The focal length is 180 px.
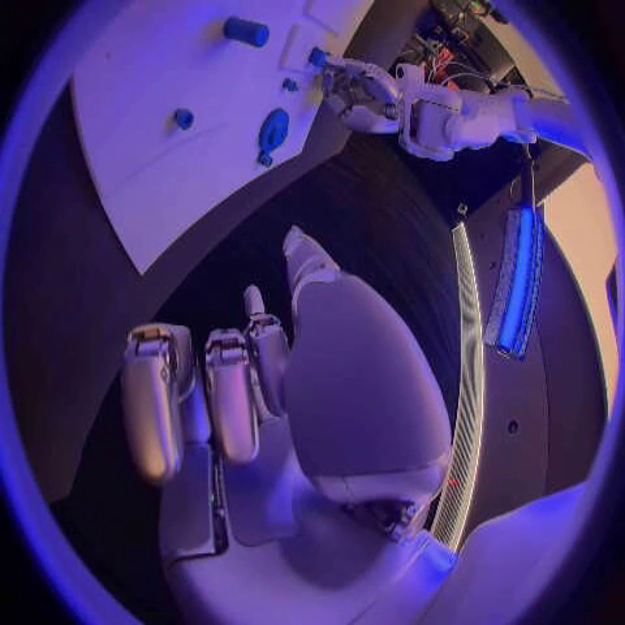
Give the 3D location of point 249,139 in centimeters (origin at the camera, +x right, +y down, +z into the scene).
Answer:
(-8.3, -19.6, 19.5)

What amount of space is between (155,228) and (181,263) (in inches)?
4.07

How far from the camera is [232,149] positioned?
0.591ft

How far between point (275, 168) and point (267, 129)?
0.434 feet

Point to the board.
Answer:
(143, 93)

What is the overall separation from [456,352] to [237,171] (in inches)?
67.76

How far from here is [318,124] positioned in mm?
324

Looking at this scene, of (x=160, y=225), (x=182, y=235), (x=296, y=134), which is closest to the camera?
(x=160, y=225)

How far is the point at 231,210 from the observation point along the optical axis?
0.28m

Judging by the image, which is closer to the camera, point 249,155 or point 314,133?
point 249,155

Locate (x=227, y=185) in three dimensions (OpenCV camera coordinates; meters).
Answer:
(-0.122, -0.154, 0.223)

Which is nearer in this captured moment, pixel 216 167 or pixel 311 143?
pixel 216 167

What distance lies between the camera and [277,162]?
12.04 inches

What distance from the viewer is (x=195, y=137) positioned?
0.396 feet

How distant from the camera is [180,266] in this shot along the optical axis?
0.24 metres

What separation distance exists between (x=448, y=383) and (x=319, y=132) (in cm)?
145.1

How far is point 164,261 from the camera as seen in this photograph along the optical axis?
19.8 cm

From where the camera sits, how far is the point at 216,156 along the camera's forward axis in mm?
166
